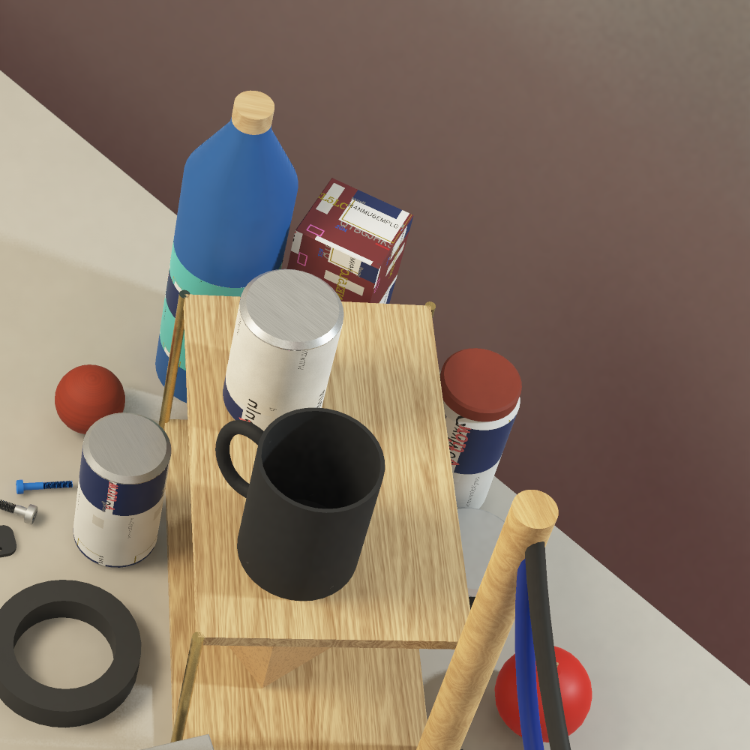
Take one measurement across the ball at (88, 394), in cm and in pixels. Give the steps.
Real size ≈ 5.5 cm
Opposite edges: (58, 413), (117, 378)
Size in pixels = √((117 - 58)² + (413 - 378)²) = 69 px
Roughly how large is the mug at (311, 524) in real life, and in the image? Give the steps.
Real size ≈ 13.6 cm
Opposite edges: (292, 411), (324, 597)
Size in pixels = √((324 - 292)² + (597 - 411)²) = 189 px
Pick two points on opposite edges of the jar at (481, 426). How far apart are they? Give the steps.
Real size ≈ 5.2 cm
Opposite edges: (447, 431), (513, 423)
Size in pixels = √((513 - 447)² + (431 - 423)²) = 66 px
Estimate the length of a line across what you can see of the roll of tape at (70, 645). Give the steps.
Real size ≈ 11.6 cm
Opposite edges: (70, 580), (70, 727)
Size in pixels = 727 - 580 = 147 px
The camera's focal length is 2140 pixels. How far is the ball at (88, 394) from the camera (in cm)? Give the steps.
Depth = focal length · real size / size in pixels = 2140 · 5.5 / 69 = 170.6 cm
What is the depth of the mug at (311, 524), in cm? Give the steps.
Depth = focal length · real size / size in pixels = 2140 · 13.6 / 189 = 154.0 cm
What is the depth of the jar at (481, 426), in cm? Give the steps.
Depth = focal length · real size / size in pixels = 2140 · 5.2 / 66 = 168.6 cm
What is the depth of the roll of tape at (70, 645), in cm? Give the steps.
Depth = focal length · real size / size in pixels = 2140 · 11.6 / 147 = 168.9 cm
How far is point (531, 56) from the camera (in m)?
1.945
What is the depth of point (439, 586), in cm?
150.7
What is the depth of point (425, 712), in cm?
162.6
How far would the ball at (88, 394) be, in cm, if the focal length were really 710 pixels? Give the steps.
Depth = focal length · real size / size in pixels = 710 · 5.5 / 69 = 56.6 cm
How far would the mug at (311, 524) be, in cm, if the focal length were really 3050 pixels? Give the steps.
Depth = focal length · real size / size in pixels = 3050 · 13.6 / 189 = 219.5 cm
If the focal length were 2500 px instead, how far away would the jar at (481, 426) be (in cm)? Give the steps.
Depth = focal length · real size / size in pixels = 2500 · 5.2 / 66 = 197.0 cm
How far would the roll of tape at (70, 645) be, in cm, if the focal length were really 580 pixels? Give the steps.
Depth = focal length · real size / size in pixels = 580 · 11.6 / 147 = 45.8 cm
